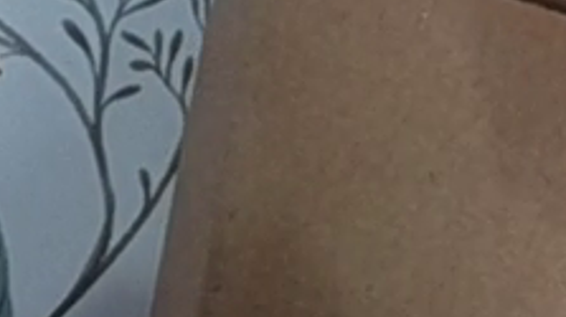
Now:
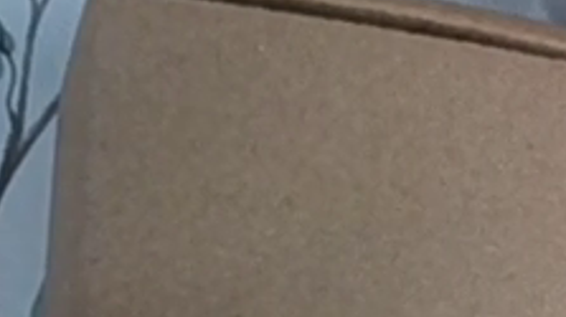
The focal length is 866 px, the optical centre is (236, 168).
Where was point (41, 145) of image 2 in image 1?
hidden
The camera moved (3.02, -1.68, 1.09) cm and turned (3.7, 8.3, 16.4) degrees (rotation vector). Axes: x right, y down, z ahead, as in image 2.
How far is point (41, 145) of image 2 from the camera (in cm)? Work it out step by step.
Match in image 1: hidden, so can't triangulate
Depth ≈ 14.6 cm
